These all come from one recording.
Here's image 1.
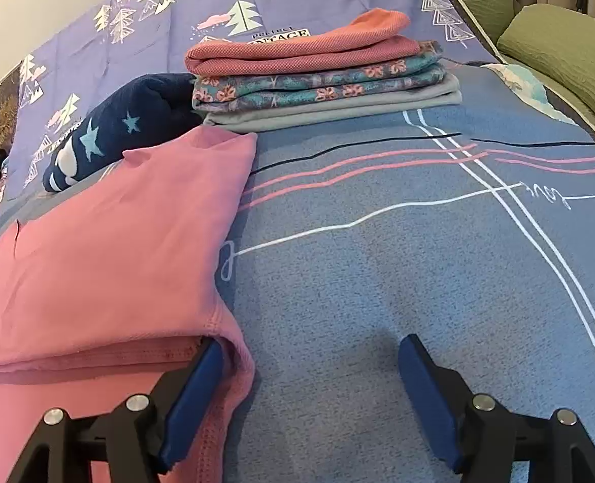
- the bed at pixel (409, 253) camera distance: 13.7 cm
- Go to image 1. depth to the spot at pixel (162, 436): 6.0 cm
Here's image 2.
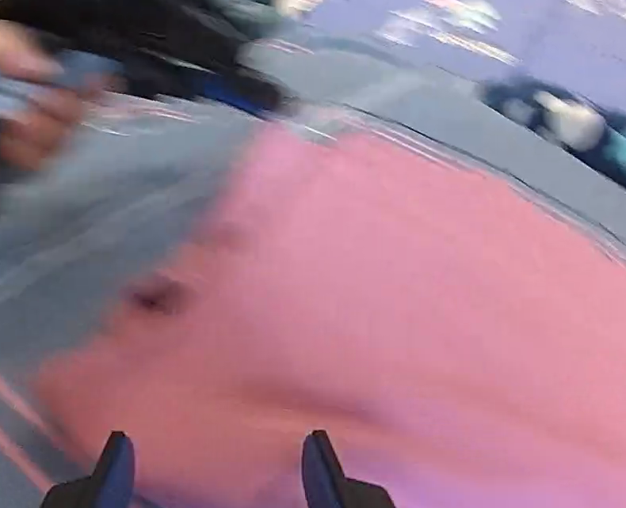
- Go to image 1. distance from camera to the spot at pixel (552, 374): 8.4 cm
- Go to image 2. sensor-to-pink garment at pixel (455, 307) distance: 20.0 cm
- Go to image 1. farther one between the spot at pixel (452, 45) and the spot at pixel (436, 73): the spot at pixel (452, 45)
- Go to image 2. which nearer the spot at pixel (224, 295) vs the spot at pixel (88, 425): the spot at pixel (88, 425)
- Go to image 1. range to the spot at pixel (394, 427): 8.7 cm
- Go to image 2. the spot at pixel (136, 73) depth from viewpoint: 25.5 cm
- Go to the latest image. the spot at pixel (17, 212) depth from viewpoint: 22.5 cm
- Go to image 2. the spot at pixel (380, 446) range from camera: 13.9 cm
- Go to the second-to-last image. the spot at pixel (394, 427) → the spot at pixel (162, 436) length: 7.2 cm
